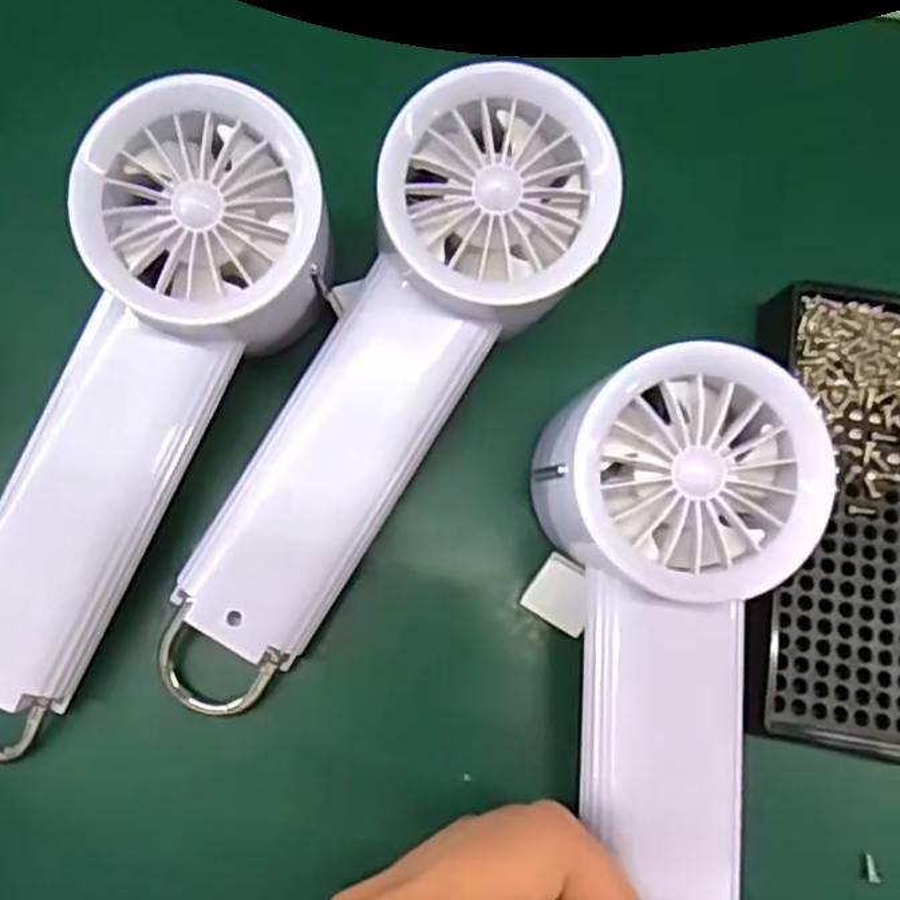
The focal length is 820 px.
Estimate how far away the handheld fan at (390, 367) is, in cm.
22.7
